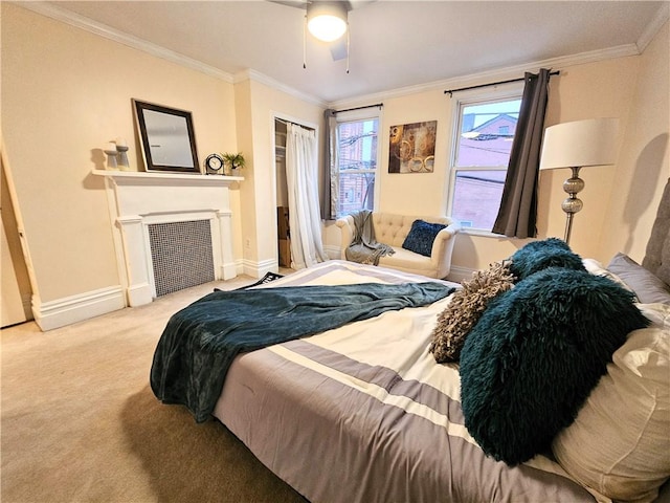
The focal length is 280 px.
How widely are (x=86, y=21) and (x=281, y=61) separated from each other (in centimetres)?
160

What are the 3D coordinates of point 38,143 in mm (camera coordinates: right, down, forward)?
(-2293, -837, 2160)

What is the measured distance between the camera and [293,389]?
3.14ft

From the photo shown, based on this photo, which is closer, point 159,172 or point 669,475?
point 669,475

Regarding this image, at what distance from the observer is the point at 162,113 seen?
9.32 feet

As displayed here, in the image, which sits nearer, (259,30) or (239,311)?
(239,311)

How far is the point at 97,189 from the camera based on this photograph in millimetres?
2498

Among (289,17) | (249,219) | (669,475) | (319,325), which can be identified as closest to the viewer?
(669,475)

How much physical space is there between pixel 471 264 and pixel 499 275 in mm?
2621

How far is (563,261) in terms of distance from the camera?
3.56 ft

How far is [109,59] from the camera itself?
2463mm

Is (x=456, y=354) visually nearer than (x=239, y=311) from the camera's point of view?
Yes

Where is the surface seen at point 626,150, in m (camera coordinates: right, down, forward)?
(2.66, -0.92, 2.55)

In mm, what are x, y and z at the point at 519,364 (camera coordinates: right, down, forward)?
(450, 274, 682)

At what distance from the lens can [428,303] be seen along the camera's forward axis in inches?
62.6

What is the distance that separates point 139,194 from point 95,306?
1.10 meters

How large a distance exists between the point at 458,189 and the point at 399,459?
3428 millimetres

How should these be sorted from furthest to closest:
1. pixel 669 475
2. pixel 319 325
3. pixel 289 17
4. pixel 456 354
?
1. pixel 289 17
2. pixel 319 325
3. pixel 456 354
4. pixel 669 475

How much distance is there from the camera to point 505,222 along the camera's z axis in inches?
125

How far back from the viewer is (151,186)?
275 cm

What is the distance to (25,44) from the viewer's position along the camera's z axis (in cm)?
205

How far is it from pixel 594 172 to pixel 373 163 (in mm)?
2532

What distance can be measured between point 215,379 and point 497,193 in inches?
138
